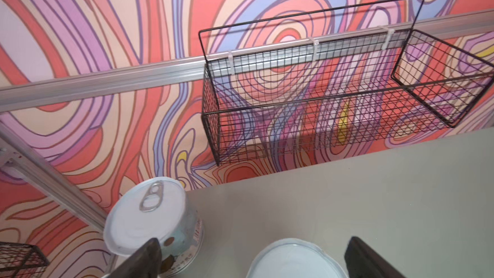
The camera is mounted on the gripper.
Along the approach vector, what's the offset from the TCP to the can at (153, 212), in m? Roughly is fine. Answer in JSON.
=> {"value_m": 0.07}
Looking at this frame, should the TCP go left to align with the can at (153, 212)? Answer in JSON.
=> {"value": true}
